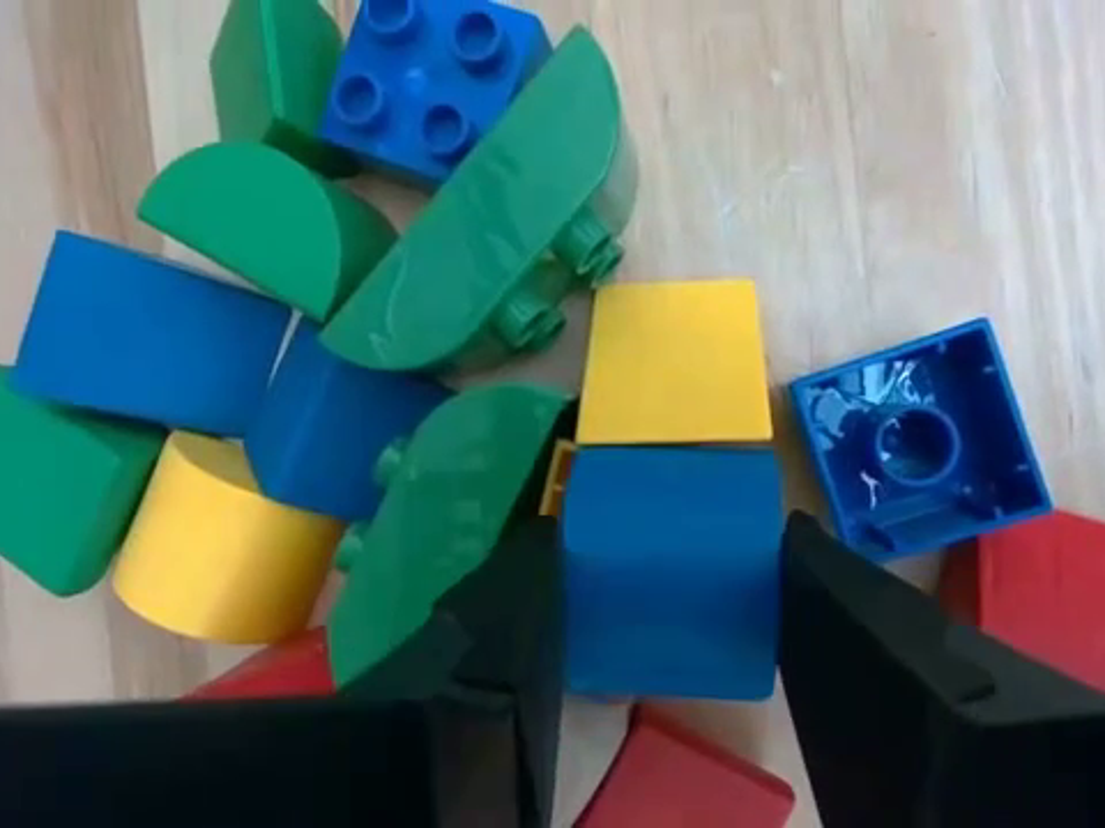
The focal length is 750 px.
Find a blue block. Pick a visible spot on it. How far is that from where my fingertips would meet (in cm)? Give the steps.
Where the fingertips would meet: pixel (681, 545), depth: about 10.9 cm
Blue block: pixel (908, 412), depth: about 11.9 cm
Forward = object depth - fingertip depth = 11.9 - 10.9 = 1.0 cm
Right of the fingertips: about 3.7 cm
Down from the fingertips: about -1.9 cm
Total distance = sqrt(forward^2 + right^2 + down^2) = sqrt(1.0^2 + 3.7^2 + (-1.9)^2) = 4.3 cm
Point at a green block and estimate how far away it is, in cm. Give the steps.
Location: (42, 468)
Edges: (4, 557), (66, 411)
Span in the image = sqrt((66 - 4)^2 + (557 - 411)^2) = 159 px
True span: about 2.9 cm
Depth = focal length * true span / span in the image = 750 * 2.9 / 159 = 13.7 cm
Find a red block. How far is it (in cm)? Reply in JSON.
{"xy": [1046, 583], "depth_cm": 11.8}
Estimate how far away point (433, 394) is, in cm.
13.3
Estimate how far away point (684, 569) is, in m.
0.10
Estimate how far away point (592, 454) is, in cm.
11.2
